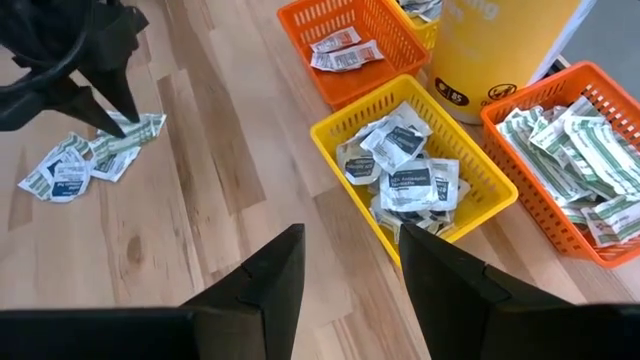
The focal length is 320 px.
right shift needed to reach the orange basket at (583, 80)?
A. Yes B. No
A
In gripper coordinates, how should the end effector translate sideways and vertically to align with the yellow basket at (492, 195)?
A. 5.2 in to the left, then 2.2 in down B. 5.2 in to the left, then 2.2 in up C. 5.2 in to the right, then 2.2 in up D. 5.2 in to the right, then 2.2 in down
D
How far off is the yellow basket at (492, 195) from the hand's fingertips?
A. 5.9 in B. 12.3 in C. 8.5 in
C
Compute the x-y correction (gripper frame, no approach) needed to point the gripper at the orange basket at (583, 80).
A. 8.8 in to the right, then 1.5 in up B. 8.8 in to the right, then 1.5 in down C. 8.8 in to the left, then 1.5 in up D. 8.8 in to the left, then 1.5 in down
A
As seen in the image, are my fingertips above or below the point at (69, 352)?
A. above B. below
A
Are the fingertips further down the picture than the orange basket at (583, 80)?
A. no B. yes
B
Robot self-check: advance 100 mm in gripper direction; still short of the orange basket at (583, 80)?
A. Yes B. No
A
